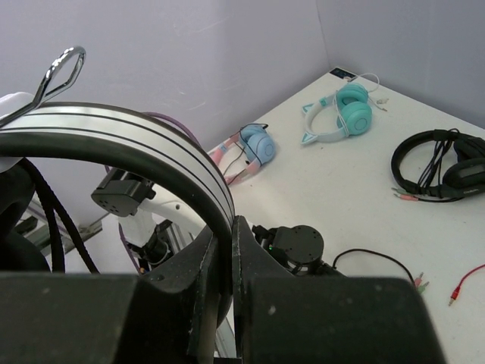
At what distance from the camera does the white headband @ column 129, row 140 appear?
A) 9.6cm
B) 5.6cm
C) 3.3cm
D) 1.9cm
A)

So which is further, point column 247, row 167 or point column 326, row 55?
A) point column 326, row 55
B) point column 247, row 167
A)

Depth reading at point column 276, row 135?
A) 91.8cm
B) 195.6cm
A)

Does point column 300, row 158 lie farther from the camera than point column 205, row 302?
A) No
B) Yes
B)

